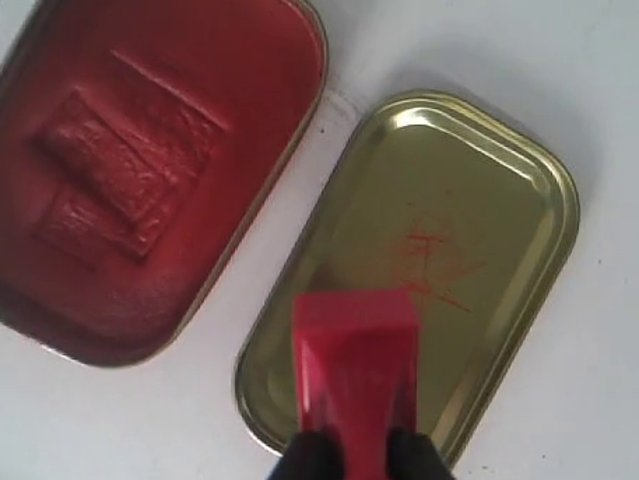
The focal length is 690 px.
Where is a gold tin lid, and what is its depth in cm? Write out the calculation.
Pixel: (443, 205)
Endpoints: (299, 238), (514, 353)
Size in pixels = √((514 - 299)² + (353 - 238)²) = 244 px
Actual size ≈ 8.6 cm
Depth = focal length · actual size / size in pixels = 690 · 8.6 / 244 = 24.3 cm
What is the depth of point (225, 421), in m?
0.241
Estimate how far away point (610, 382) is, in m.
0.257
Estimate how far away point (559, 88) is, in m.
0.243
